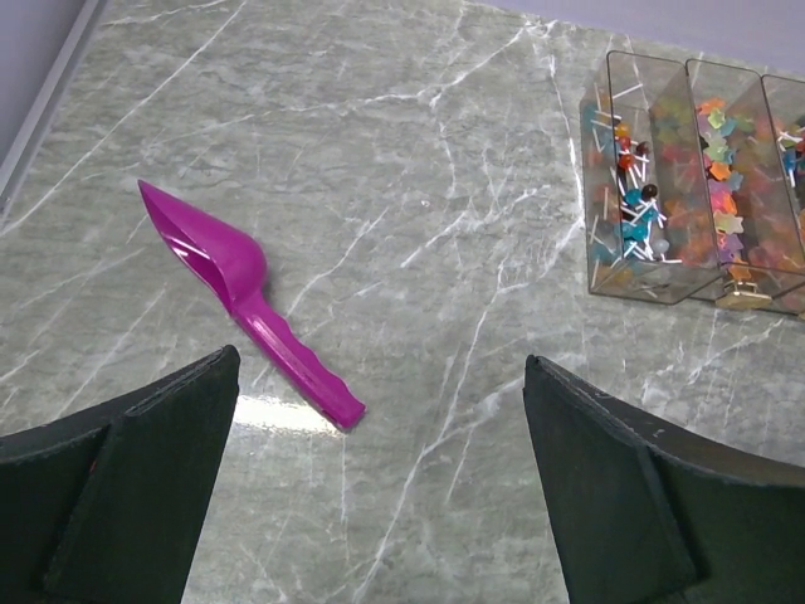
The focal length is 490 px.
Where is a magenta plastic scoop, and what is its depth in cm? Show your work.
Pixel: (222, 254)
Edges: (166, 192), (362, 411)
Apparent size = √((362 - 166)² + (411 - 192)²) = 294 px
Real size ≈ 20.4 cm
Depth = focal length × real size / apparent size = 490 × 20.4 / 294 = 34.0 cm
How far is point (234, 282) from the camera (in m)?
0.332
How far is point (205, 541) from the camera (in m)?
0.317
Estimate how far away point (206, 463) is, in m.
0.125
